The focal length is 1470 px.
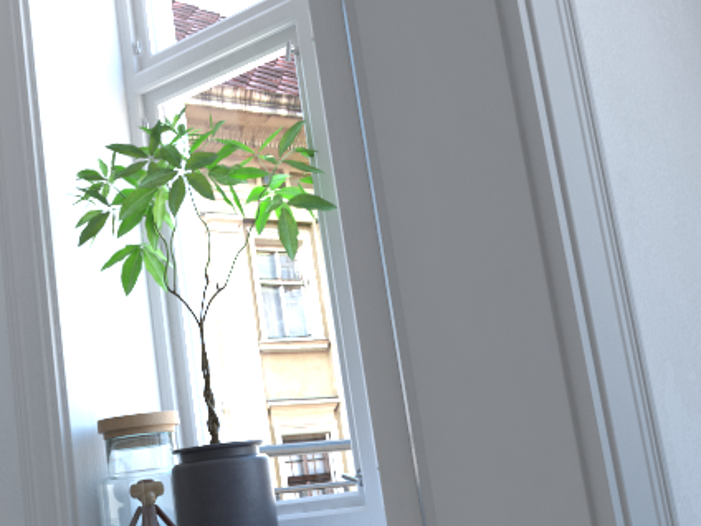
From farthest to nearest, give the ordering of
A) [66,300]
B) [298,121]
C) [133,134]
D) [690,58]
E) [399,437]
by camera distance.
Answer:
[133,134] > [66,300] > [298,121] > [690,58] > [399,437]

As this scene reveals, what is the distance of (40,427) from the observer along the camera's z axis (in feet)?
11.8

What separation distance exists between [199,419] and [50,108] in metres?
0.88

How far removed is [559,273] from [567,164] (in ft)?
0.40

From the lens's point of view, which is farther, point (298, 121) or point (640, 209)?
point (298, 121)

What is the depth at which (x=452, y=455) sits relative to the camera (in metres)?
1.68

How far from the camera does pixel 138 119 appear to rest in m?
3.88

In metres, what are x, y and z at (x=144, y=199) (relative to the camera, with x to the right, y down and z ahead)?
(-0.49, -0.15, 3.45)

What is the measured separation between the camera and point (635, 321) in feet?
5.40

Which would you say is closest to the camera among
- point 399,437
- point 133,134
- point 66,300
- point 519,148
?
point 519,148

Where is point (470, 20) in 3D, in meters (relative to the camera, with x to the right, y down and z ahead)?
(0.13, -0.27, 1.67)

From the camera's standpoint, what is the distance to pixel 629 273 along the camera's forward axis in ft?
5.45

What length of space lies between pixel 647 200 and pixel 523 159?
0.26 meters

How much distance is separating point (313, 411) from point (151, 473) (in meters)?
0.40

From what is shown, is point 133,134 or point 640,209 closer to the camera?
point 640,209

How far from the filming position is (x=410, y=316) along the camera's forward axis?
172cm

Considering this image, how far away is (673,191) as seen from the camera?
187cm

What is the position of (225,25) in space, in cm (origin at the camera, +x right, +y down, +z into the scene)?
(-31, -60, 368)

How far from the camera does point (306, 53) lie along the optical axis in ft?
11.3

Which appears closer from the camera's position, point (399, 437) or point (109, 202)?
point (399, 437)

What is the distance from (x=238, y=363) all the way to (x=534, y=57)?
214cm

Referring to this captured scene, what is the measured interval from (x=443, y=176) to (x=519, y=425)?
290 millimetres

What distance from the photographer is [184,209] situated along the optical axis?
150 inches
